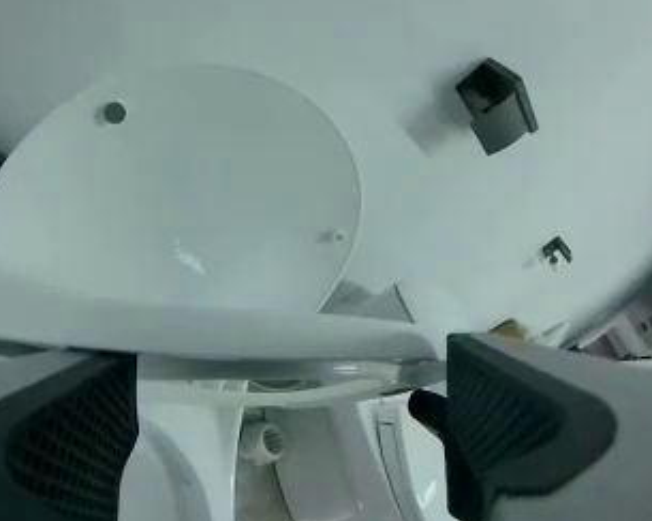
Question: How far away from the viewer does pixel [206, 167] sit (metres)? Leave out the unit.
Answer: 0.249

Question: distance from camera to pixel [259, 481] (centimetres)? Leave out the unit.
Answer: 94.0

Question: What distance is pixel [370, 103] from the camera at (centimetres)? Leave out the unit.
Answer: 59.3

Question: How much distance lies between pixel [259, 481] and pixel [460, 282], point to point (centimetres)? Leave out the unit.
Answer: 109.7

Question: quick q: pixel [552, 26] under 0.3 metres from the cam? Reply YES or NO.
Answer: NO

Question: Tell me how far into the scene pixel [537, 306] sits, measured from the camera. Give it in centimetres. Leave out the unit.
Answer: 228.0

